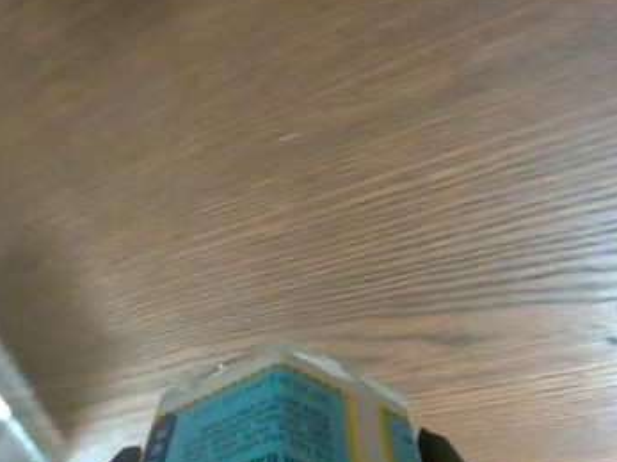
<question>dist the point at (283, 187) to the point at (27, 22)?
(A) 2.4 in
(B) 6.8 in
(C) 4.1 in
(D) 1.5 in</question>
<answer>(C) 4.1 in</answer>
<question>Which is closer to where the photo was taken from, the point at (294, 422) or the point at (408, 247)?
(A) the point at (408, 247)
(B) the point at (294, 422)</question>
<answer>(B) the point at (294, 422)</answer>
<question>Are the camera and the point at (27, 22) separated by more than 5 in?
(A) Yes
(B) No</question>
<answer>(A) Yes</answer>
